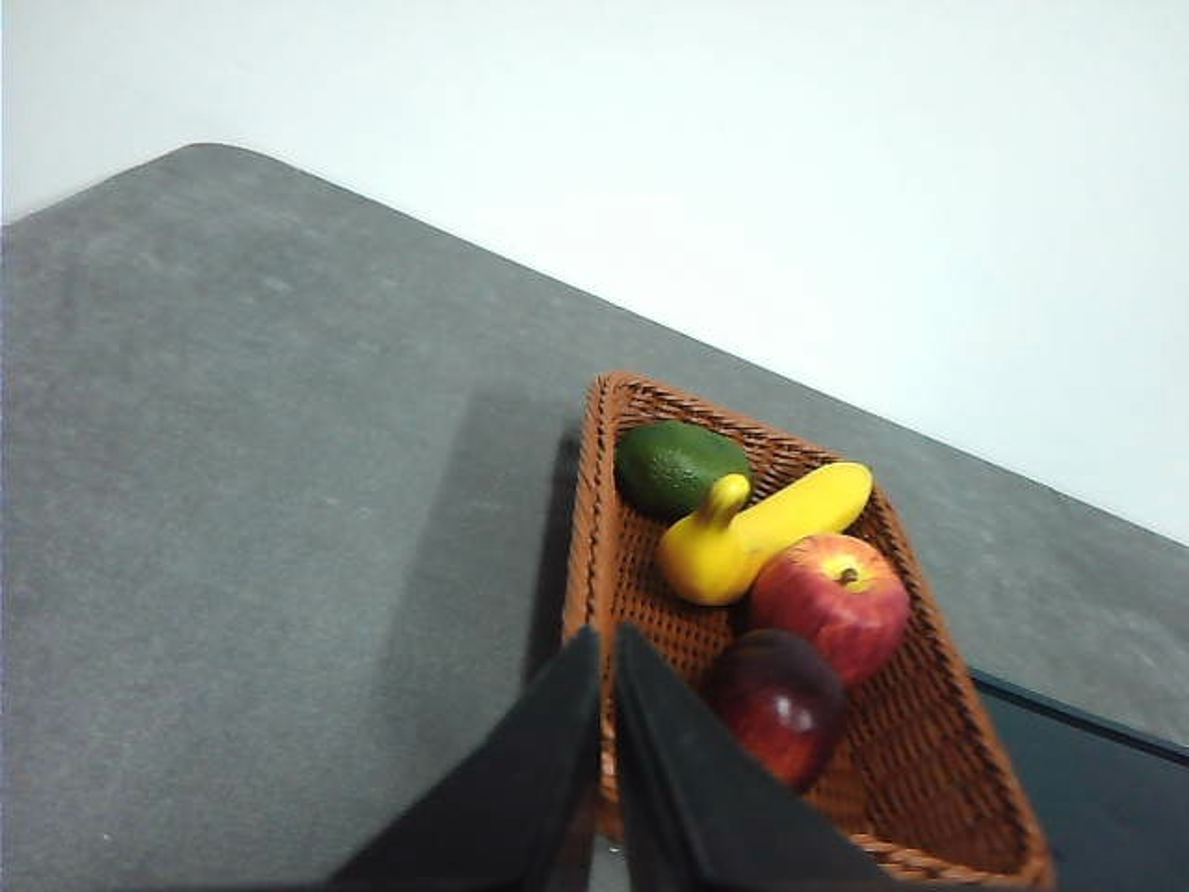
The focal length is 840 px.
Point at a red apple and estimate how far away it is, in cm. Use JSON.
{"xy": [829, 604], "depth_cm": 37.7}
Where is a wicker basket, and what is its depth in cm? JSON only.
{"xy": [587, 556], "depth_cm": 34.1}
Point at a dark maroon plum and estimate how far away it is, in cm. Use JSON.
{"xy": [779, 703], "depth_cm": 31.5}
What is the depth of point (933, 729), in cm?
37.3
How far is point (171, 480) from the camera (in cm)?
36.6
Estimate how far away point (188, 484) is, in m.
0.369
